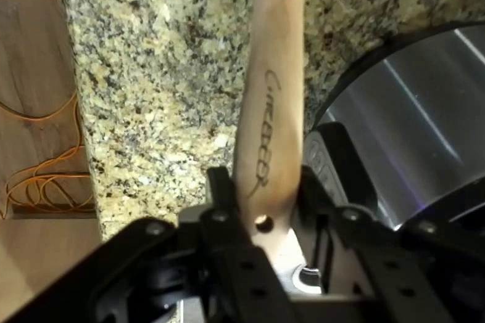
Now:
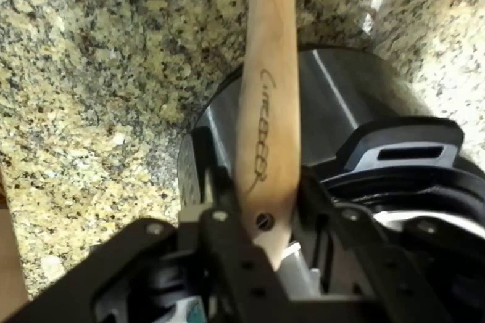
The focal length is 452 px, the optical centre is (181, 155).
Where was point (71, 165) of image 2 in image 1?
[167, 171]
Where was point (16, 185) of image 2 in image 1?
[108, 194]
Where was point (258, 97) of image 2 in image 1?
moved
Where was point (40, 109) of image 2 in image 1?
[138, 110]
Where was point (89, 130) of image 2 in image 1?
[190, 132]
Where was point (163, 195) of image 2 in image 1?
hidden
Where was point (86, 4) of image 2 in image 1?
out of view
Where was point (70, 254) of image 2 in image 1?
hidden
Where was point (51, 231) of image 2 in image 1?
hidden
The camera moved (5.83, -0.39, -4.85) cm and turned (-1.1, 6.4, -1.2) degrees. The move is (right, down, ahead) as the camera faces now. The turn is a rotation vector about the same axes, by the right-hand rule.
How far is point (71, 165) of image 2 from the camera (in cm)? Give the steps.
Match in image 1: (167, 171)
Lens distortion: small
With the camera's turn undone = (167, 171) rotated by (1.1, -6.4, 1.2) degrees = (116, 162)
Parallax in x = 116 − 71 = 45 px
Pixels from centre = 116 − 181 = -65 px
Depth = (focal length × move right − pixels from centre × move ahead) / parallax = (452 × 5.83 − (-65) × (-4.85)) / 45 = (2635.16 − 315.25) / 45 = 2319.91 / 45 = 51.6 cm
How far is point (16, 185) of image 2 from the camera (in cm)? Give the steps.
Match in image 1: (108, 194)
Lens distortion: small
With the camera's turn undone = (108, 194) rotated by (1.1, -6.4, 1.2) degrees = (54, 184)
Parallax in x = 54 − 16 = 38 px
Pixels from centre = 54 − 181 = -127 px
Depth = (focal length × move right − pixels from centre × move ahead) / parallax = (452 × 5.83 − (-127) × (-4.85)) / 38 = (2635.16 − 615.95) / 38 = 2019.21 / 38 = 53.1 cm
